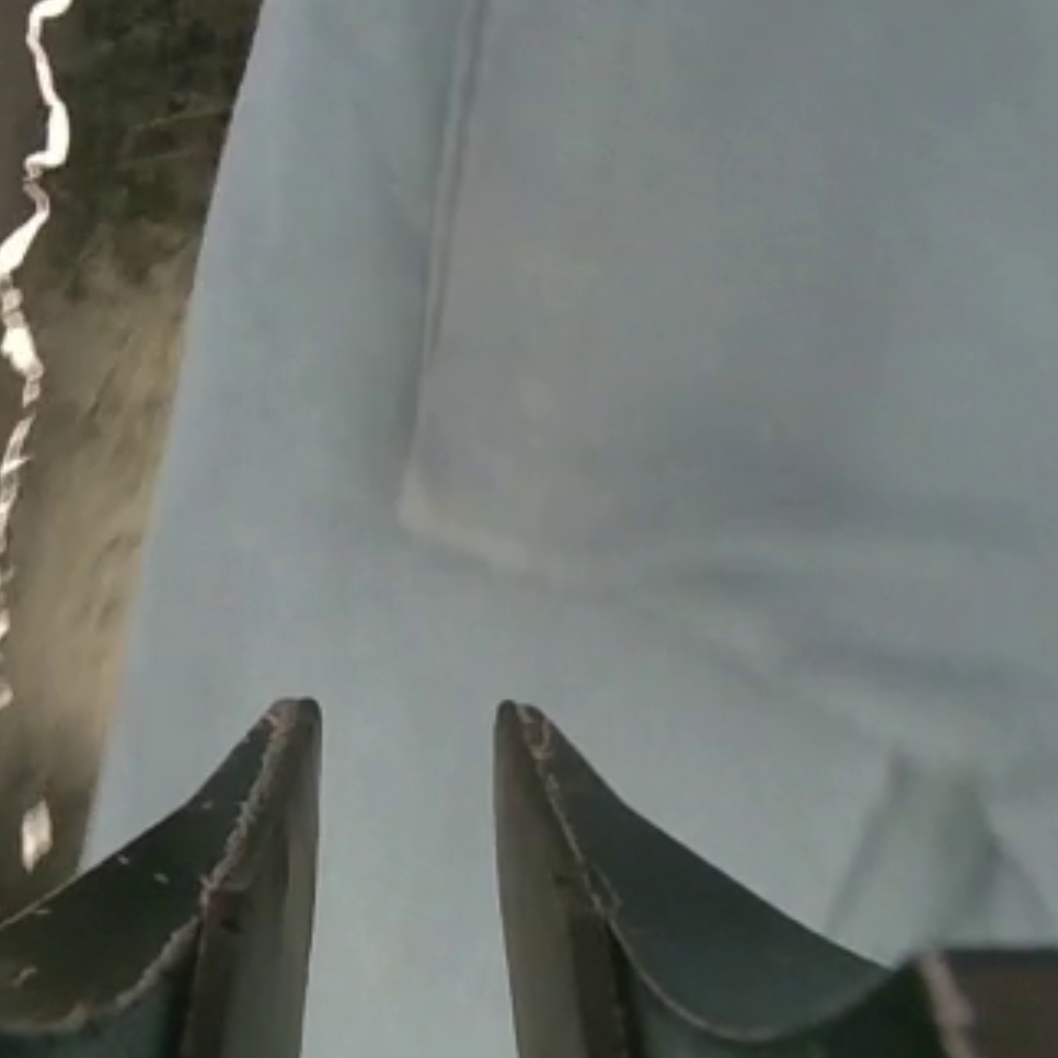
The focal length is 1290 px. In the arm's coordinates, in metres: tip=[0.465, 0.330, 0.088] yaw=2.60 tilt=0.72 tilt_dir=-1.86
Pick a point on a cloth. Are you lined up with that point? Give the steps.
Cloth: pixel (823, 313)
Spot straight below the gripper: (492, 617)
Error right in the picture ≈ 0.051 m
Error up in the picture ≈ 0.048 m
Picture right, in the arm's axes = (cos(yaw), sin(yaw)) = (cos(2.60), sin(2.60)) = (-0.857, 0.516)
Picture up, in the arm's axes = (-sin(yaw), cos(yaw)) = (-0.516, -0.857)
Move = error right · picture right + error up · picture up = 0.051 · (-0.857, 0.516) + 0.048 · (-0.516, -0.857) = (-0.068, -0.015) m
Target = tip + move = (0.465, 0.330) + (-0.068, -0.015) = (0.397, 0.315) m
Distance to move = √((-0.068)² + (-0.015)²) = 0.070 m
Lined up (within 0.02 m)? 0.070 ≥ 0.02, so no
